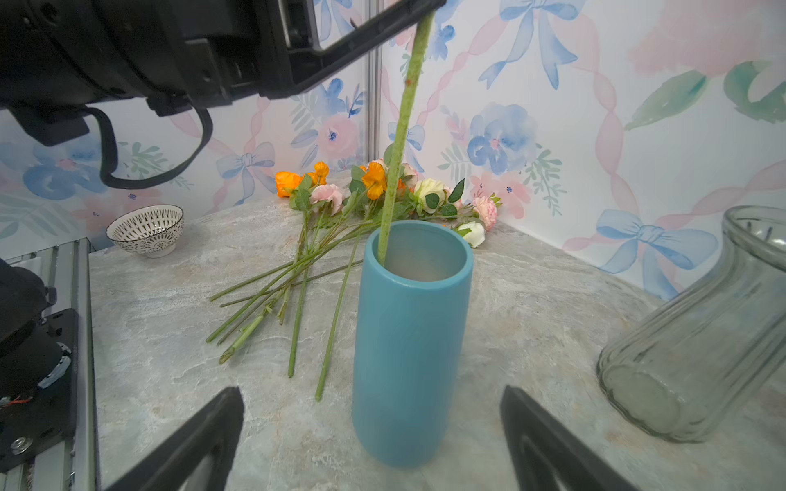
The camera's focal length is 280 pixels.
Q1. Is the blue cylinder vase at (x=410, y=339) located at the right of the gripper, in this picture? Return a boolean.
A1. true

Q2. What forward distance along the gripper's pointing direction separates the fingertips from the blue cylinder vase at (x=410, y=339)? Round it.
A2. It's 0.07 metres.

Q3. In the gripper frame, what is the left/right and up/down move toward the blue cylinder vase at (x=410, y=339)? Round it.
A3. Move 0.03 metres to the right and 0.04 metres down.

